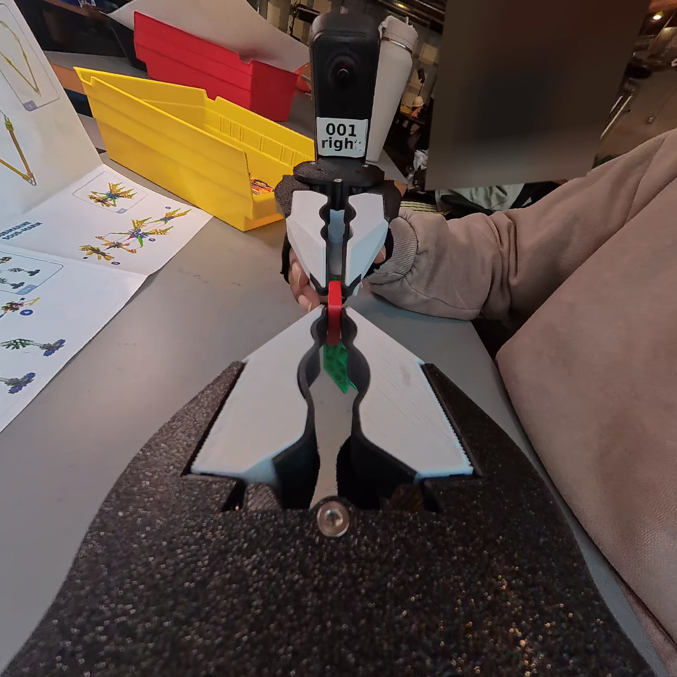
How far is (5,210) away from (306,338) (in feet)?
1.228

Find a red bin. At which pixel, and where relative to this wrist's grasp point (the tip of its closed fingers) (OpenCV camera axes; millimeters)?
[219,69], offset (-246, -544, 437)

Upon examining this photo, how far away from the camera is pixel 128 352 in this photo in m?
0.216

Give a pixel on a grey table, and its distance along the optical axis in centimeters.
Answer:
[190,329], 24.9 centimeters

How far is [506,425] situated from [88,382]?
13.69 inches

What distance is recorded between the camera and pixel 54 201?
1.030 feet

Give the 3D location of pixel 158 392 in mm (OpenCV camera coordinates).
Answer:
(-127, 38, 200)

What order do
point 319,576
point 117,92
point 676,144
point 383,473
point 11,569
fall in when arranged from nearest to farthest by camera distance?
1. point 319,576
2. point 383,473
3. point 11,569
4. point 676,144
5. point 117,92

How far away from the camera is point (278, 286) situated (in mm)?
333

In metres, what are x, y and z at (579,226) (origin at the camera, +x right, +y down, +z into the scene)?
(0.252, -0.117, 0.298)

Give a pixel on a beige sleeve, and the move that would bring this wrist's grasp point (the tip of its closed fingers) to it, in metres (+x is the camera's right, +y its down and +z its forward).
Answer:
(476,256), offset (0.164, -0.083, 0.186)

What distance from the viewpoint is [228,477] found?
0.063m

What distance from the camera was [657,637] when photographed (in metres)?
0.180

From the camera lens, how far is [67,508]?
0.144 meters

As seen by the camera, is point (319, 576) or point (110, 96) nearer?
point (319, 576)

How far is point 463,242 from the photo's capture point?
33.8cm

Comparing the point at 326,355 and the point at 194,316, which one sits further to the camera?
the point at 194,316

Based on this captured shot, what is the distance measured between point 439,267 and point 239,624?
0.354 meters

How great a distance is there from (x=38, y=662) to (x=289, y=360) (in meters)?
0.073

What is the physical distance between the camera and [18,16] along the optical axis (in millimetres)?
267
